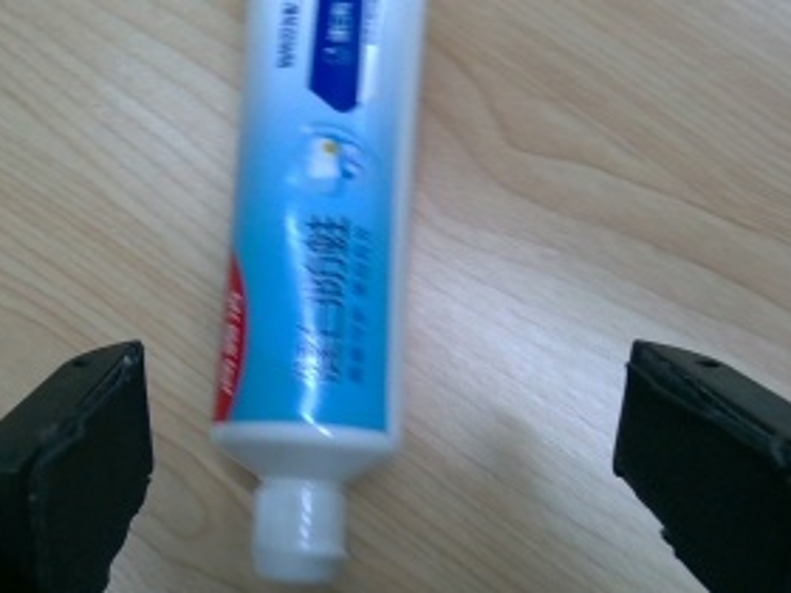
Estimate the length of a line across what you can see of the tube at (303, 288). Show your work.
True size ≈ 3.3 cm
Opposite edges: (230, 284), (399, 294)
Apparent size = √((399 - 230)² + (294 - 284)²) = 169 px
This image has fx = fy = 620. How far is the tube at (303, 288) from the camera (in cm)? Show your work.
Distance from the camera = focal length × true size / apparent size = 620 × 3.3 / 169 = 12.1 cm
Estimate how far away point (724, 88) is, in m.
0.153
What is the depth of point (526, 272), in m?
0.149
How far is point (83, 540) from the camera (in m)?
0.073
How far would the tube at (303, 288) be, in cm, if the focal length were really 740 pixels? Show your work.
Distance from the camera = focal length × true size / apparent size = 740 × 3.3 / 169 = 14.4 cm
